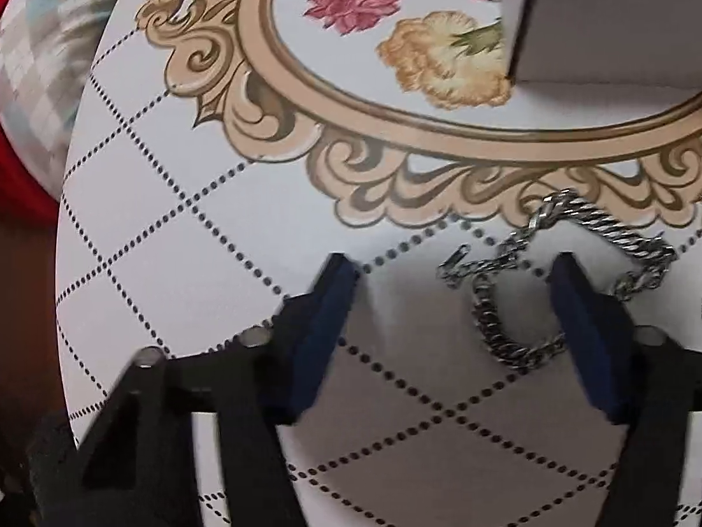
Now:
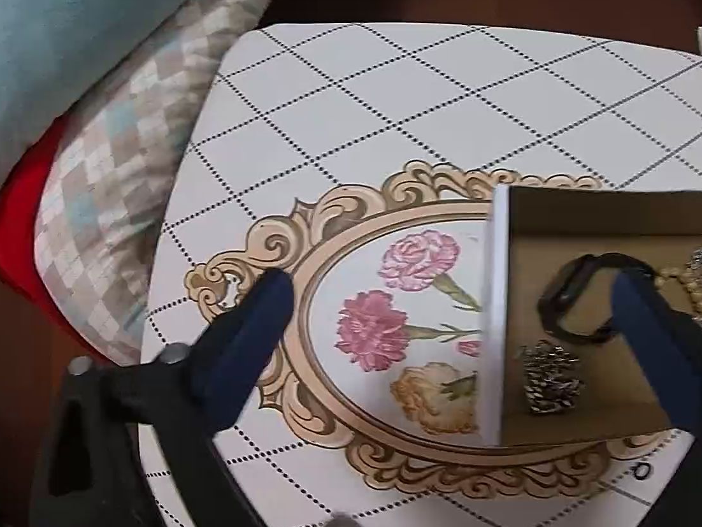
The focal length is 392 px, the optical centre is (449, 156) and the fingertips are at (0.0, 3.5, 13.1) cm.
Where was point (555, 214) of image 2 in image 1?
out of view
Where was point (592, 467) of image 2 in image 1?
[693, 175]
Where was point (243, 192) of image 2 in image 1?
out of view
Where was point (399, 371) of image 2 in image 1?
[390, 27]
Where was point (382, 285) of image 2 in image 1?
out of view
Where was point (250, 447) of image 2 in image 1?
[174, 195]
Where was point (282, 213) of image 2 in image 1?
out of view
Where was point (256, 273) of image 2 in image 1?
out of view
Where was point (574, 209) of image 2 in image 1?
out of view
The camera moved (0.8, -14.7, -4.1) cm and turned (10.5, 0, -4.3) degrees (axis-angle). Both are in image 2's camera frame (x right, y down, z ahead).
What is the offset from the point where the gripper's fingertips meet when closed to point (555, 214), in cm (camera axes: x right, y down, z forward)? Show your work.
Match in image 1: out of view, so can't triangulate
Estimated depth: about 20.0 cm
Right of the camera: about 5.6 cm
Down from the camera: about 3.0 cm
Offset = (right, down, depth) - fingertips = (5.6, 3.0, 20.0) - (0.0, 3.5, 13.1) = (5.6, -0.5, 6.9) cm
Between the fingers? no
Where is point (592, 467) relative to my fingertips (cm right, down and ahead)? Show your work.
Match in image 1: (693, 175)
Lens distortion: too large to triangulate
Estimated depth: about 16.7 cm
Right of the camera: about 8.5 cm
Down from the camera: about 18.6 cm
Offset = (right, down, depth) - fingertips = (8.5, 18.6, 16.7) - (0.0, 3.5, 13.1) = (8.5, 15.1, 3.6) cm
Between the fingers? no
